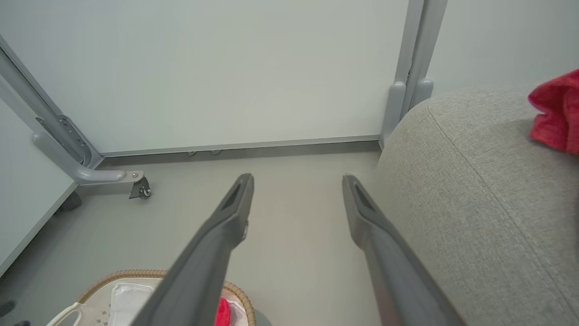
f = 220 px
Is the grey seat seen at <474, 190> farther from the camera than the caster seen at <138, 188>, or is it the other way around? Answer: The caster.
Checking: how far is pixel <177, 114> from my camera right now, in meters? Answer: Roughly 0.623 m.
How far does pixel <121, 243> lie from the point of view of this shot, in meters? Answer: Roughly 0.564 m.
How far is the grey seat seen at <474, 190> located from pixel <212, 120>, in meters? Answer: Roughly 0.598 m.
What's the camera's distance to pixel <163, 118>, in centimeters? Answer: Roughly 63.3 cm.
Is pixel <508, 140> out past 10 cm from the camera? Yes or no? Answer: Yes.
